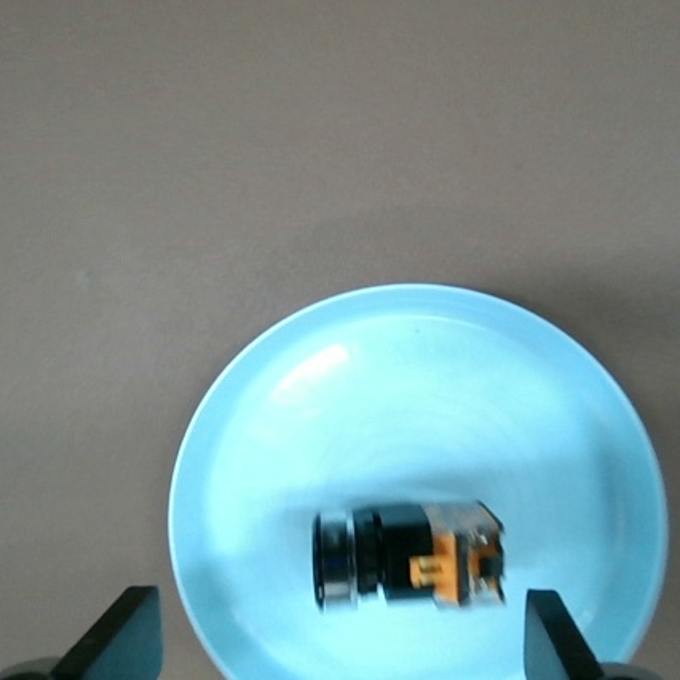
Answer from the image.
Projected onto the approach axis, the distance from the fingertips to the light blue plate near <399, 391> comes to 77 mm.
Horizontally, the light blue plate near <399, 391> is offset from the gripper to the right.
